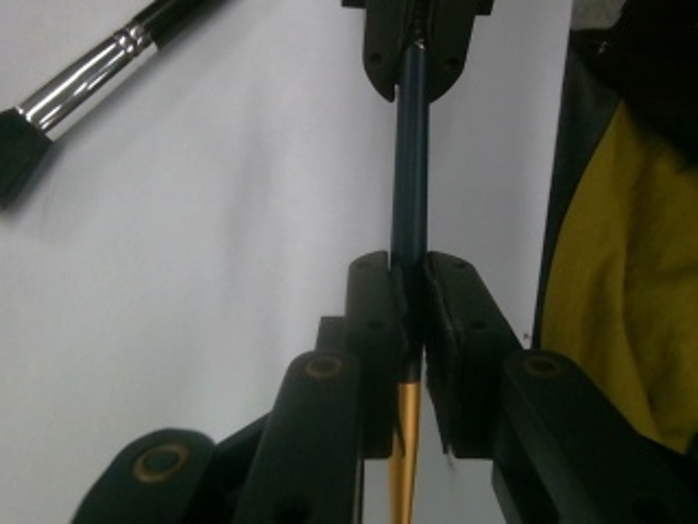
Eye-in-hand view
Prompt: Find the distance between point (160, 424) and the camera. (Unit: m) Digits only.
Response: 0.147

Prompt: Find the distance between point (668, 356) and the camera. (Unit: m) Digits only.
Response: 0.220

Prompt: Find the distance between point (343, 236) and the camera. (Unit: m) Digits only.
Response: 0.165

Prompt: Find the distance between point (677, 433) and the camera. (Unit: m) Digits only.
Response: 0.218

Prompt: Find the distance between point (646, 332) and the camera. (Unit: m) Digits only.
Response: 0.226

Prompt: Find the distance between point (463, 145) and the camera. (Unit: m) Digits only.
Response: 0.177

